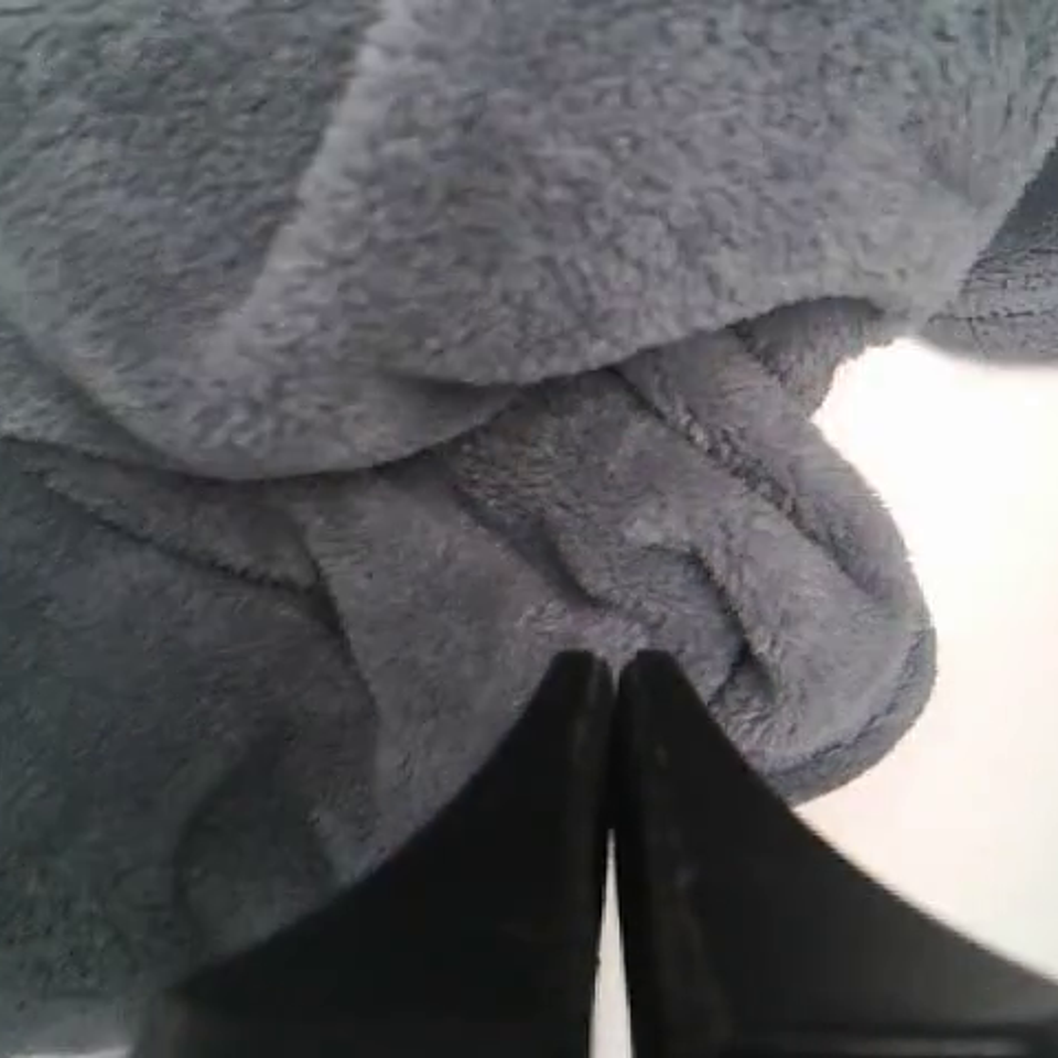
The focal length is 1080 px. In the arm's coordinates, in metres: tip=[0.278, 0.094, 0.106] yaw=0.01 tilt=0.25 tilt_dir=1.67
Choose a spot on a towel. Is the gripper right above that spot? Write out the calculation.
Towel: at (369, 353)
Spot straight below the gripper: (610, 611)
Gap right in the image ≈ -0.035 m
Gap up in the image ≈ 0.047 m
Image right, in the arm's axes = (cos(yaw), sin(yaw)) = (cos(0.01), sin(0.01)) = (1.000, 0.010)
Image up, in the arm's axes = (-sin(yaw), cos(yaw)) = (-0.010, 1.000)
Move = gap right * image right + gap up * image up = -0.035 * (1.000, 0.010) + 0.047 * (-0.010, 1.000) = (-0.035, 0.047) m
New position = tip + move = (0.278, 0.094) + (-0.035, 0.047) = (0.243, 0.141) m
Length of the move = sqrt((-0.035)^2 + 0.047^2) = 0.059 m
Lined up (within 0.02 m)? 0.059 >= 0.02, so no
